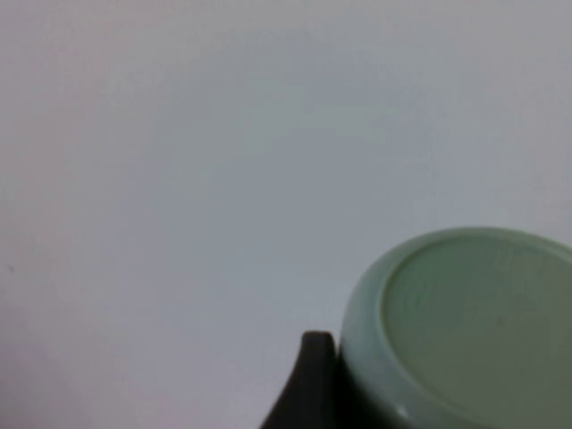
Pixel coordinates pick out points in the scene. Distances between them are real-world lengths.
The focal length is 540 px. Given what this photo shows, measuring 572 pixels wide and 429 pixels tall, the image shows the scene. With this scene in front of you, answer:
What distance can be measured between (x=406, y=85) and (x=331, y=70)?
0.064 metres

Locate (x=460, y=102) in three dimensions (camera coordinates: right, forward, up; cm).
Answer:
(14.9, 44.8, 9.9)

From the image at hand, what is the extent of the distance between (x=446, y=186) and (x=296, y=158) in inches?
5.23

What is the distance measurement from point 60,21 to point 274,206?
0.976 feet

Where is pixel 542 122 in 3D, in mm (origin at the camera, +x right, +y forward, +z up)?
(213, 440, 80)

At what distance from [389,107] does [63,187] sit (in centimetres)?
36.0

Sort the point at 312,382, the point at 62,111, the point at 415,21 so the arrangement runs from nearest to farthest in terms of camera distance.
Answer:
1. the point at 312,382
2. the point at 415,21
3. the point at 62,111

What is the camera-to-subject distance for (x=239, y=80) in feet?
1.633

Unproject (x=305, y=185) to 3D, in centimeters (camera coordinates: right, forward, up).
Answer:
(2.4, 48.9, 3.3)

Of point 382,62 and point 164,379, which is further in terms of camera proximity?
point 164,379

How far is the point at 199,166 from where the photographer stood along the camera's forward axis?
52.5 cm

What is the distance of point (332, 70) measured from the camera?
18.19 inches

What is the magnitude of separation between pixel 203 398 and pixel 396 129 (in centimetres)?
34.2

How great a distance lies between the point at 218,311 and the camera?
0.550 m

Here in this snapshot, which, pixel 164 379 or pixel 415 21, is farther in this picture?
pixel 164 379

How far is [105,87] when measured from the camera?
550 millimetres

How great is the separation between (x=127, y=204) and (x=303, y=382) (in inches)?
19.83

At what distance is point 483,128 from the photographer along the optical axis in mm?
451

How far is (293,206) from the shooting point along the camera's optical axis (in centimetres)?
49.7

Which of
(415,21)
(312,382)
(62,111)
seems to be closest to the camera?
(312,382)

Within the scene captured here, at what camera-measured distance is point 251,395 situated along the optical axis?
554 mm

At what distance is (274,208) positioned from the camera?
504 millimetres

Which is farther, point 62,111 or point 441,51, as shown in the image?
point 62,111
